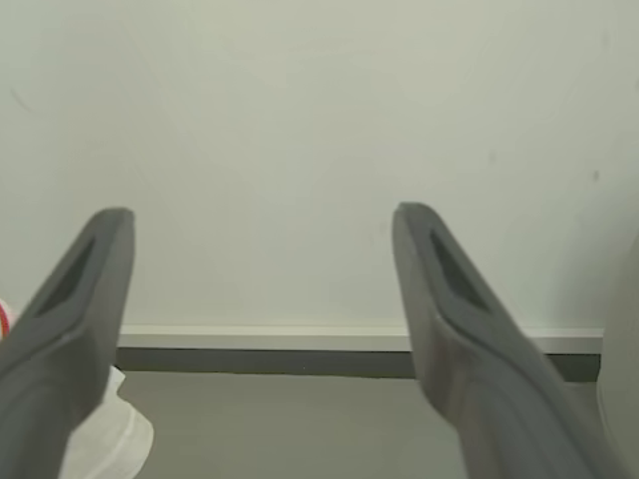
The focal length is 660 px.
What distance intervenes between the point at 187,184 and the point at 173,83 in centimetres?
10.7

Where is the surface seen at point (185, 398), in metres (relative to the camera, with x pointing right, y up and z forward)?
(-0.158, -0.187, 0.774)

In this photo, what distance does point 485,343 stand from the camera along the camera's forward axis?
8.3cm

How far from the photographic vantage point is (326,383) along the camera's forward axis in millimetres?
769

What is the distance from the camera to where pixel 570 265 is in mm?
646

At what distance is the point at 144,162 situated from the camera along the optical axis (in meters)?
0.648

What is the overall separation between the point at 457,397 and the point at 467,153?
53.6 cm

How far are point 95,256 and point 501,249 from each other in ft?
1.919

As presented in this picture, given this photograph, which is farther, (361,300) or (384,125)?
(361,300)

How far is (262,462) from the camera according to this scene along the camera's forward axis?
68.8 centimetres

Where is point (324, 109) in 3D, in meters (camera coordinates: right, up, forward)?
(0.004, 0.120, 0.594)

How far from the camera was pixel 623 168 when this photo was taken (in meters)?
0.586

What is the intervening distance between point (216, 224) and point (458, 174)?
0.818 ft

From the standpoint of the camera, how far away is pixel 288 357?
0.767 metres

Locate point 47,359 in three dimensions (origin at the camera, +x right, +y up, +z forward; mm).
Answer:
(-36, -16, 85)

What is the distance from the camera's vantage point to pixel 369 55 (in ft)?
1.841

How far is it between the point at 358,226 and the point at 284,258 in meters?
0.090

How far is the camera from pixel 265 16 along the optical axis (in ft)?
1.821

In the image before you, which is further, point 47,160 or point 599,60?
point 47,160

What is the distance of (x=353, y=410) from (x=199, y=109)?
1.203 feet

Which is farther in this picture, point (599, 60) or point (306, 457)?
point (306, 457)
